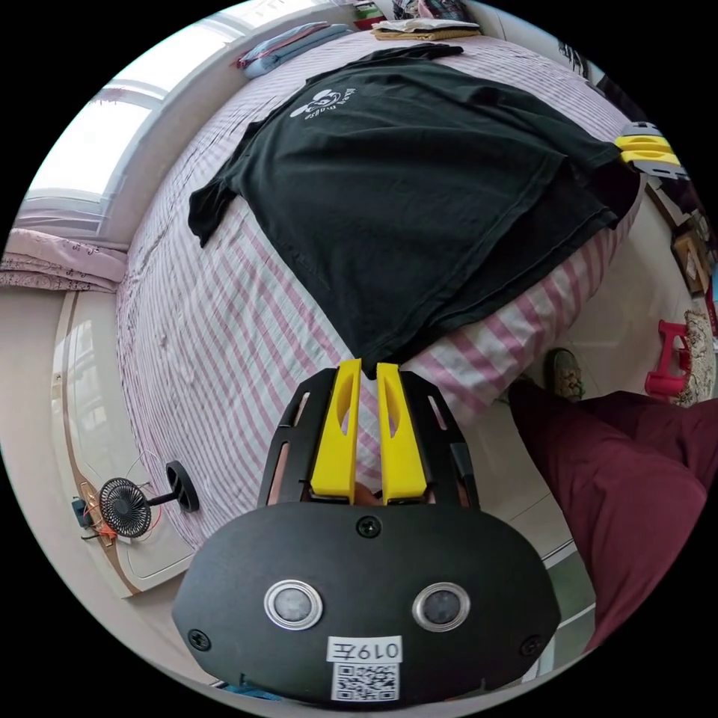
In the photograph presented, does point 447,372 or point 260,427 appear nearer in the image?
point 447,372

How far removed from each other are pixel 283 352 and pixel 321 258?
14.1 centimetres

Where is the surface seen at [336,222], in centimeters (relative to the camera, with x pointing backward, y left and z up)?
(-23.7, 3.4, 18.4)

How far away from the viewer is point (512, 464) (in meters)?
0.71

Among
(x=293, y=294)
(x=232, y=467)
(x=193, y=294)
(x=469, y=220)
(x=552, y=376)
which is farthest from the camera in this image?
(x=552, y=376)

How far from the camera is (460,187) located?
17.5 centimetres

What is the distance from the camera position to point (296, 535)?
0.04 m

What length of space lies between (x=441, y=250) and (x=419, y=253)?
0.96 inches

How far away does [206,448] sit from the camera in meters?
0.40

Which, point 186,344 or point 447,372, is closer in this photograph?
point 447,372

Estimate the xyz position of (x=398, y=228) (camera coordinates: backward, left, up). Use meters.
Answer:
(-0.209, -0.039, 0.154)

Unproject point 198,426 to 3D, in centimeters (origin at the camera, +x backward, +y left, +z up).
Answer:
(-41.4, 40.7, -15.3)

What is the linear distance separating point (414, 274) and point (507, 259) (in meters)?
0.10

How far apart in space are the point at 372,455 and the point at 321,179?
15.62 inches

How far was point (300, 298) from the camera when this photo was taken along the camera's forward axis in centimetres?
28.4

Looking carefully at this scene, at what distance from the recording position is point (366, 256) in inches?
8.91

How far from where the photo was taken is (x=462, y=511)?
0.05 m

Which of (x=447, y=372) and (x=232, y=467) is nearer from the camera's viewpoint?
(x=447, y=372)

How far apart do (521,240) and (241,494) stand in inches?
24.08

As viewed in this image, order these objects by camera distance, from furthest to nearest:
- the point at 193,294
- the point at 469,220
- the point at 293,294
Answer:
1. the point at 193,294
2. the point at 293,294
3. the point at 469,220

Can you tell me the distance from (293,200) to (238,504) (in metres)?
0.60

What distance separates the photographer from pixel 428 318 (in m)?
0.20

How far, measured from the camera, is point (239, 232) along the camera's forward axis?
338mm
